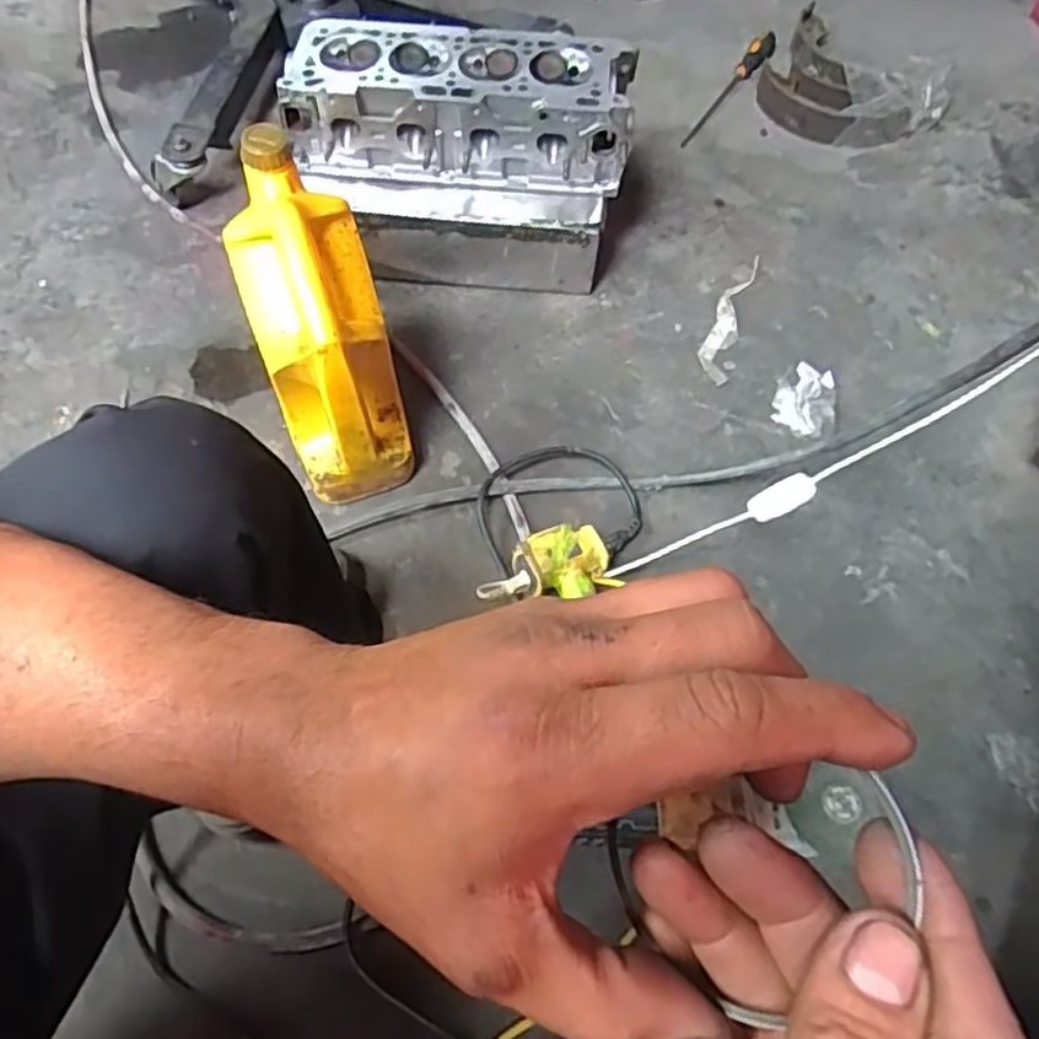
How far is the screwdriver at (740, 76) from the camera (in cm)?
124.9
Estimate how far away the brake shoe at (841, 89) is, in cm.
120.7
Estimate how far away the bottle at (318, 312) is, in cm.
82.1
